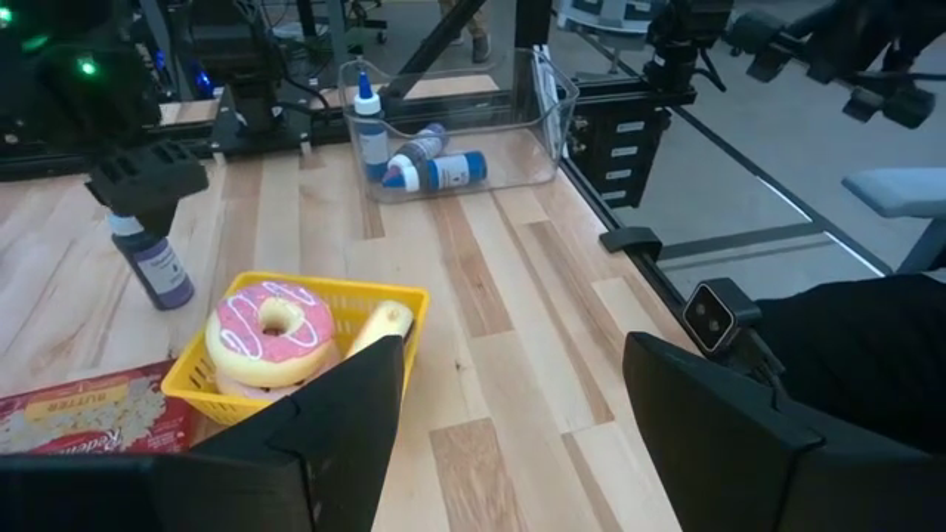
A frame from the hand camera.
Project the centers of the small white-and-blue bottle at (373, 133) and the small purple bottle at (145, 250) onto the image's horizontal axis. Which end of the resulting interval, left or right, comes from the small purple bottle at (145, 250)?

left

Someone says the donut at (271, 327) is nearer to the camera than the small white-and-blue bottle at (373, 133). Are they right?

yes

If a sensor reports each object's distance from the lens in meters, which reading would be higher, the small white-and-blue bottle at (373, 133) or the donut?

the small white-and-blue bottle

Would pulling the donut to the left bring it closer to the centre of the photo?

no

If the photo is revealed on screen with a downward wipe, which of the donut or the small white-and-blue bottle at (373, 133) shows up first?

the small white-and-blue bottle

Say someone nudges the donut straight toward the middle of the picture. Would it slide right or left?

right

